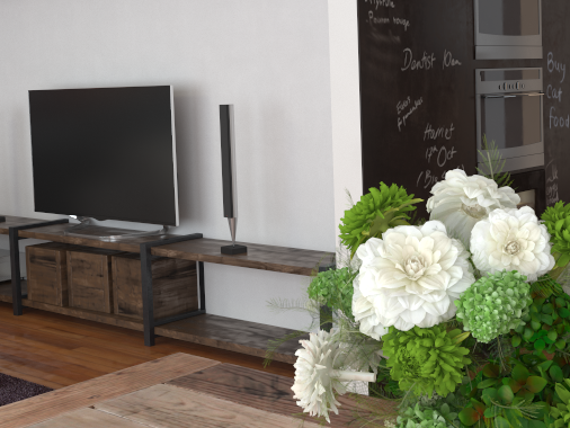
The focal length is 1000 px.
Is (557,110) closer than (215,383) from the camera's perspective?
No

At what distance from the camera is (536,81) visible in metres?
4.63

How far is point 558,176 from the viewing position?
4853mm

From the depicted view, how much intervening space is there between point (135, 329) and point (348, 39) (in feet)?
6.83

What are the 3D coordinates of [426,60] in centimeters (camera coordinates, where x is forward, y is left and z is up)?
(397, -57, 62)

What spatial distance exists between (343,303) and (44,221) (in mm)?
5200

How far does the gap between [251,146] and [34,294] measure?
167 centimetres

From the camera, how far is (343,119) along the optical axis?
3.74m

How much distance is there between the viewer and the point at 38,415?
1.67 meters

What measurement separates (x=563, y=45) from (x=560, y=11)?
6.5 inches

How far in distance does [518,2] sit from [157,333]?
2.33 meters

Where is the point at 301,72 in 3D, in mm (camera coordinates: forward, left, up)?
(4562, -75, 650)

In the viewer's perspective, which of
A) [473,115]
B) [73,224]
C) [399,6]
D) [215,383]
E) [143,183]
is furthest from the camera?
[73,224]

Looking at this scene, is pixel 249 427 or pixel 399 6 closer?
pixel 249 427

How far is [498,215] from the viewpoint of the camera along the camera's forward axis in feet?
2.90

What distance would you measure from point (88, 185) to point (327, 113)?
1.60 meters

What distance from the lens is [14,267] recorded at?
5.67 meters

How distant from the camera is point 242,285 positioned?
4991 millimetres

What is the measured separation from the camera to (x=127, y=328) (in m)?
5.32

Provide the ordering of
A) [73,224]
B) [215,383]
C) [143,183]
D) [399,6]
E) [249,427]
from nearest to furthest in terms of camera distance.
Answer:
[249,427] < [215,383] < [399,6] < [143,183] < [73,224]

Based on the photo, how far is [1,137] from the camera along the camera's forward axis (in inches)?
248

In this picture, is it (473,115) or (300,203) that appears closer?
(473,115)

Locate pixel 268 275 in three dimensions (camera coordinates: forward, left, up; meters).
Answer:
(4.86, 0.08, -0.29)
